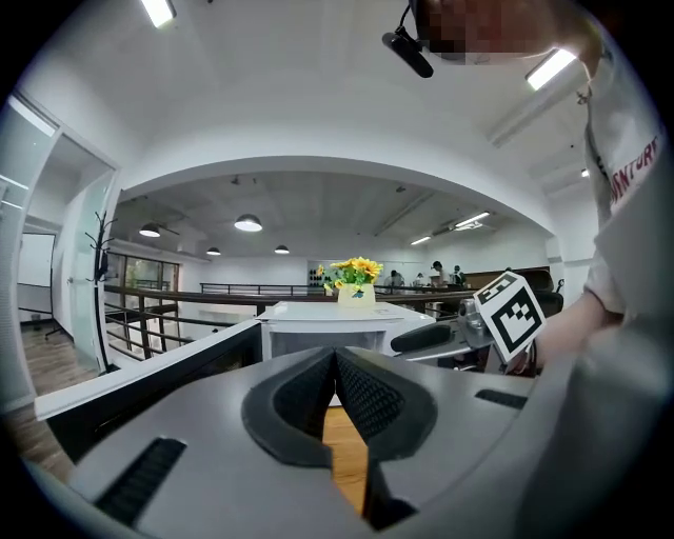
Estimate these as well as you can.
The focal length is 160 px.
Depth estimate for the spot near 317,321, please. (in cm)
=> About 34.0 centimetres
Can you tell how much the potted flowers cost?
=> No, I can't tell their price.
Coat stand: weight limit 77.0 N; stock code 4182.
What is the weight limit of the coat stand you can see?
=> 77.0 N
the depth at point 434,155, in cm?
=> About 133.1 centimetres
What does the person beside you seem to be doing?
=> Apparently handling a device with a marker cube.
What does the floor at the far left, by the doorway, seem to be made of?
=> Wood or wood-look planks.
